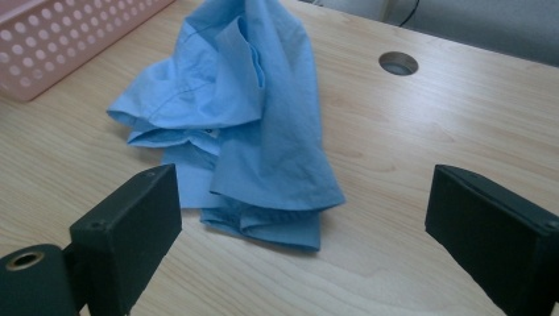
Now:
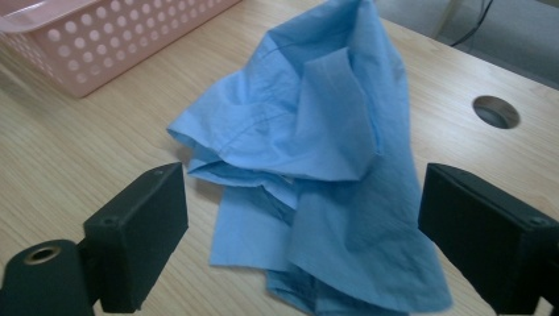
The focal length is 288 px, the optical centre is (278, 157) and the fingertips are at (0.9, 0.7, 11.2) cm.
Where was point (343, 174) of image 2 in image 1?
[249, 117]
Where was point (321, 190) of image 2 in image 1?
[237, 136]
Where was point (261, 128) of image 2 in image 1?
[186, 97]
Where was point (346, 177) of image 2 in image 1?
[251, 118]
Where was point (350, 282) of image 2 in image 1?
[261, 197]
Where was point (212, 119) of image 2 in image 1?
[142, 94]
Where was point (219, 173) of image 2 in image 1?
[155, 140]
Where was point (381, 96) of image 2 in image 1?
[266, 48]
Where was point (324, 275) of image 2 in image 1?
[240, 196]
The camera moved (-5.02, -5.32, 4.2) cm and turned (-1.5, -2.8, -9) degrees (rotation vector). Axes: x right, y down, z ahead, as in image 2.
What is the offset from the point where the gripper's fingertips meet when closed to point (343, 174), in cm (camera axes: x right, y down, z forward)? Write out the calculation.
In image 1: (249, 117)
Lens distortion: small
Without the rotation = (249, 117) rotated by (1.5, 2.8, 9) degrees = (270, 107)
Shift in x = 270 − 343 = -73 px
Pixels from centre = 270 − 278 = -8 px
Depth = (focal length × move right − pixels from centre × move ahead) ÷ shift = (288 × (-5.02) − (-8) × 4.2) ÷ (-73) = (-1445.76 − (-33.6)) ÷ (-73) = -1412.16 ÷ (-73) = 19.3 cm
Right of the camera = (x − centre x) × depth ÷ focal length = (343 − 278) × 19.3 ÷ 288 = 4.4 cm
Down from the camera = (y − centre y) × depth ÷ focal length = (174 − 157) × 19.3 ÷ 288 = 1.1 cm
From the fingertips = (right, down, depth) − fingertips = (4.4, 1.1, 19.3) − (0.9, 0.7, 11.2) = (3.5, 0.4, 8.1) cm
If I closed now, would that point be between the fingertips? no
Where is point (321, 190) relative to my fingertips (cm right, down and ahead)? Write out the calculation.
In image 1: (237, 136)
Lens distortion: small
Without the rotation = (237, 136) rotated by (1.5, 2.8, 9) degrees = (255, 124)
Shift in x = 255 − 321 = -66 px
Pixels from centre = 255 − 278 = -23 px
Depth = (focal length × move right − pixels from centre × move ahead) ÷ shift = (288 × (-5.02) − (-23) × 4.2) ÷ (-66) = (-1445.76 − (-96.6)) ÷ (-66) = -1349.16 ÷ (-66) = 20.4 cm
Right of the camera = (x − centre x) × depth ÷ focal length = (321 − 278) × 20.4 ÷ 288 = 3.0 cm
Down from the camera = (y − centre y) × depth ÷ focal length = (190 − 157) × 20.4 ÷ 288 = 2.3 cm
From the fingertips = (right, down, depth) − fingertips = (3.0, 2.3, 20.4) − (0.9, 0.7, 11.2) = (2.1, 1.6, 9.2) cm
If I closed now, would that point be between the fingertips? no
